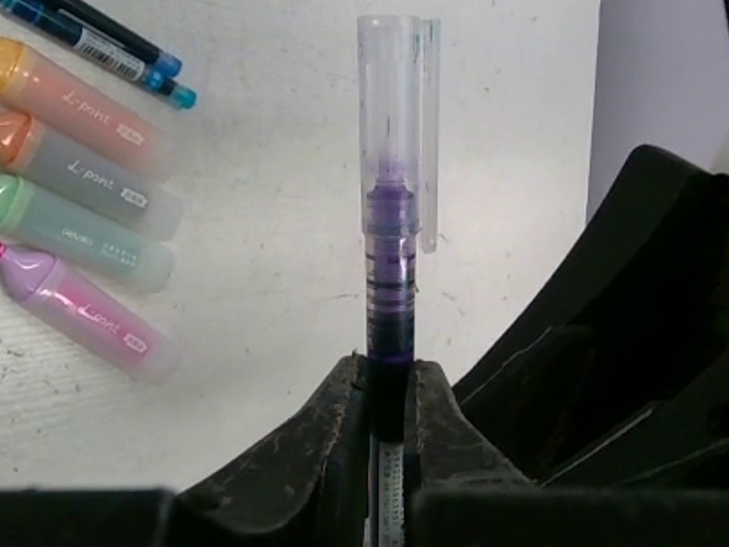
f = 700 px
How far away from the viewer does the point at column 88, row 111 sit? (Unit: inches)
11.9 in.
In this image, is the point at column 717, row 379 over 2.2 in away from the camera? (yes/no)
Yes.
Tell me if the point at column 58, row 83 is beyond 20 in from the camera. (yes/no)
No.
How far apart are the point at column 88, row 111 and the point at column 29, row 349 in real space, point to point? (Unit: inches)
4.1 in.
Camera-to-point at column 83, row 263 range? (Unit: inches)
12.3 in.
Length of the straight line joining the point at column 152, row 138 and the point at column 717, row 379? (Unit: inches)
10.4 in.
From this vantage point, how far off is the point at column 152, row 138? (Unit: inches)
12.8 in.
